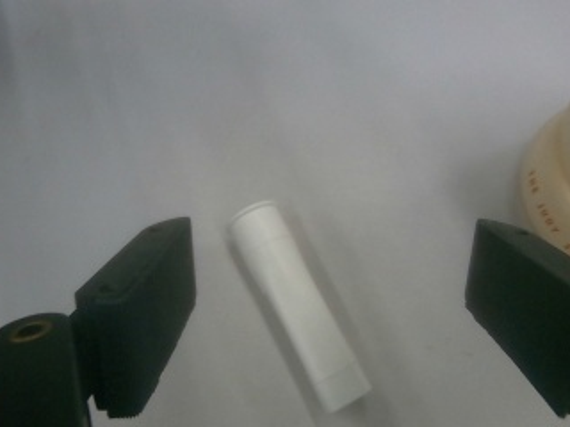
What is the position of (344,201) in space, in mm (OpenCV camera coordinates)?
(31, -6, 198)

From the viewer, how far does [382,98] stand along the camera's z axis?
22.3 centimetres

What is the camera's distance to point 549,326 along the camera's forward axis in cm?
7.1

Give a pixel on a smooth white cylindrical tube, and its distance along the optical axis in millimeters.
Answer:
(298, 303), 157 millimeters

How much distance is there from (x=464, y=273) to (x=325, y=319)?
0.08 meters

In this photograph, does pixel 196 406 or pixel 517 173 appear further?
pixel 517 173

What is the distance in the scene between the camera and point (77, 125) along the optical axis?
0.732 ft

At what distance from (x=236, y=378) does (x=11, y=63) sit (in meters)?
0.23

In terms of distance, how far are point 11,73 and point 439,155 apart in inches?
10.16

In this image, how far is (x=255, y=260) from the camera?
0.17 m

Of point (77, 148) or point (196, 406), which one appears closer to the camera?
point (196, 406)

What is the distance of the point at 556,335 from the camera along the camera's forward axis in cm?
7.0

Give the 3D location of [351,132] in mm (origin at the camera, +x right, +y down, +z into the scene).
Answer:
(37, -45, 214)

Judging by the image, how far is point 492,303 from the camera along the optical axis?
0.09 m

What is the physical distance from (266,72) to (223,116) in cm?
4.0

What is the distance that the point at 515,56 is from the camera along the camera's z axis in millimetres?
233

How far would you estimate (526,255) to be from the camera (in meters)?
0.08
